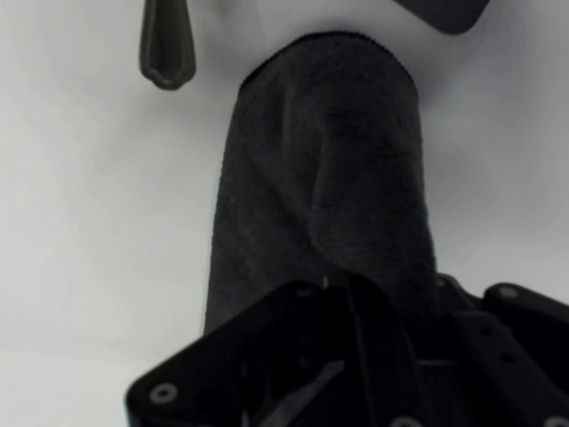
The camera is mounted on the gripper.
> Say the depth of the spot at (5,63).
about 19.7cm
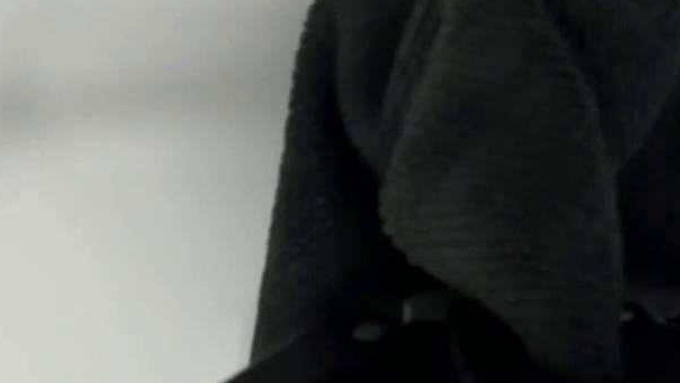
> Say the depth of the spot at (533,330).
about 11.1cm
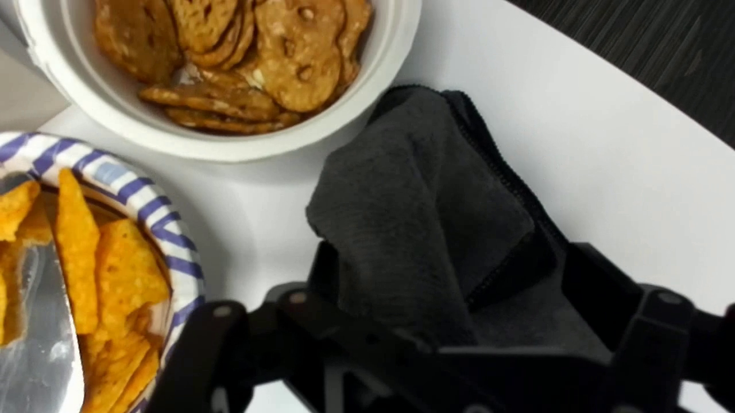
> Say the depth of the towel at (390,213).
about 14.4cm
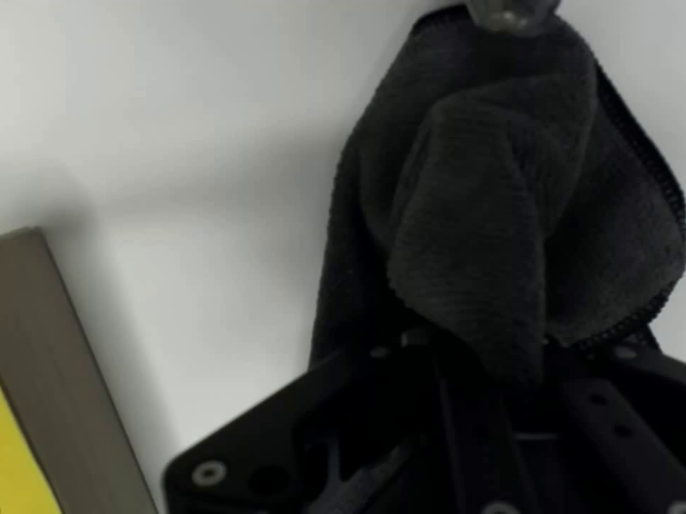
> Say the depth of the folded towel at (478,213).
about 11.4cm
